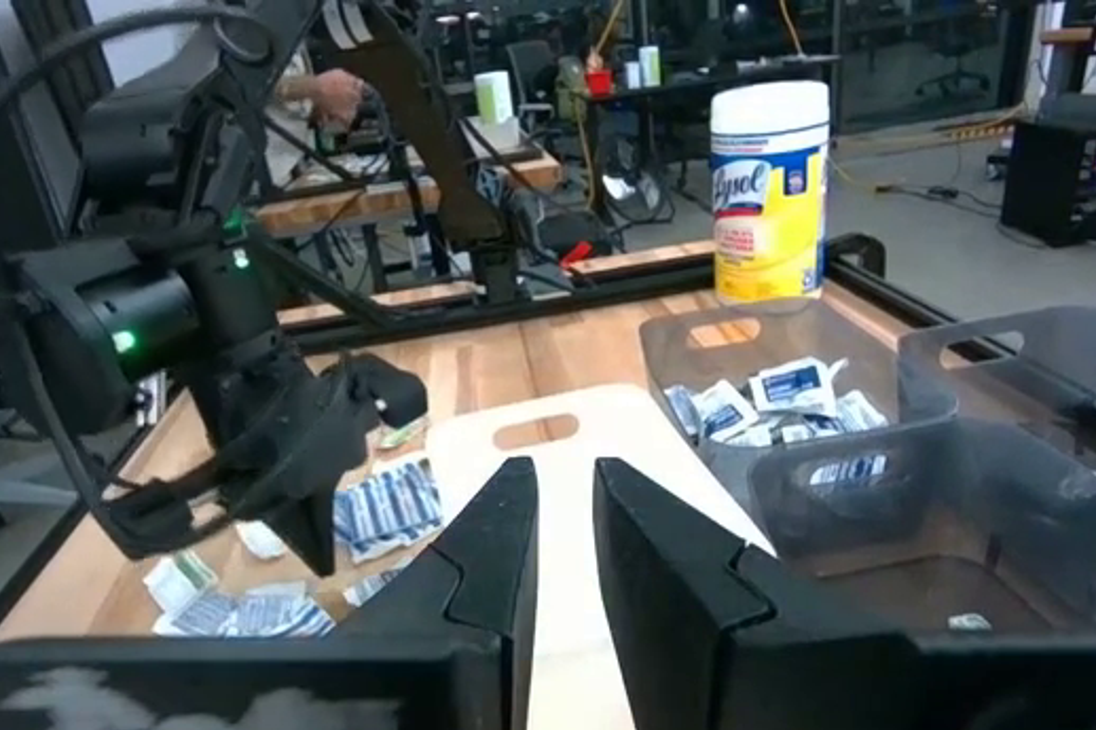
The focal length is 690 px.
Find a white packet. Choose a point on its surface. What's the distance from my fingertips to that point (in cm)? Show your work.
Where the fingertips would meet: at (580, 495), depth ~ 10.9 cm
White packet: at (724, 411), depth ~ 46.7 cm
Forward = object depth - fingertip depth = 46.7 - 10.9 = 35.8 cm
Right of the fingertips ~ 13.2 cm
Down from the fingertips ~ 0.4 cm
Total distance = sqrt(forward**2 + right**2 + down**2) = sqrt(35.8**2 + 13.2**2 + 0.4**2) = 38.2 cm
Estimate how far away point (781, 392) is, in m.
0.464
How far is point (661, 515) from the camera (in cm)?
8.5
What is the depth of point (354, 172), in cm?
192.7
